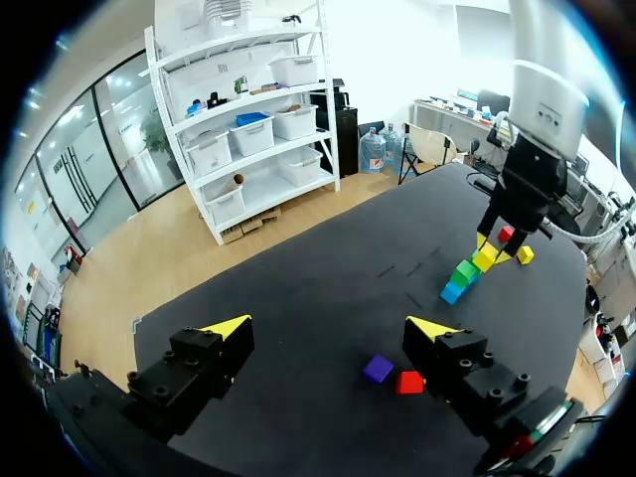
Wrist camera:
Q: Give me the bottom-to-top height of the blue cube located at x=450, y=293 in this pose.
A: 3.1 cm
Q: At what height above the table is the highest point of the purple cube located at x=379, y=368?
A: 3.0 cm
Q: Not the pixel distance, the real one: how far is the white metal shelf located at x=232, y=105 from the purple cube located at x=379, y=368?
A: 141.8 cm
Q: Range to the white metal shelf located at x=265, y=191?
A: 164.8 cm
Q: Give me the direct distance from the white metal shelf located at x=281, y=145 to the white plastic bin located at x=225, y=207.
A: 59.7 cm
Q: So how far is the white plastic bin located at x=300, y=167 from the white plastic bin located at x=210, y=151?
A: 71.0 cm
